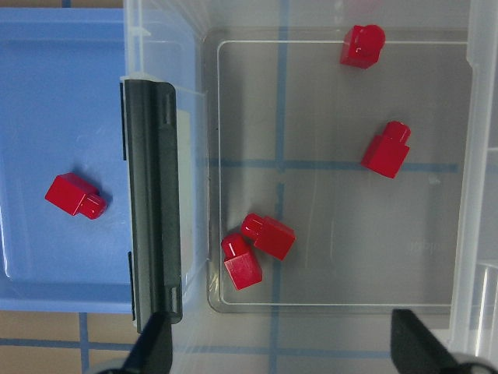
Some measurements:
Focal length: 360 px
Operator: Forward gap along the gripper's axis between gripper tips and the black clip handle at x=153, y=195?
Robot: 9.4 centimetres
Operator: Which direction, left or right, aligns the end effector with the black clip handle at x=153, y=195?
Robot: left
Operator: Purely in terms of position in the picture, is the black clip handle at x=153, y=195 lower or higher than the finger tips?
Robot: higher
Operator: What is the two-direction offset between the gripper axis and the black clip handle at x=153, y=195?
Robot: left by 8.0 centimetres, up by 4.2 centimetres
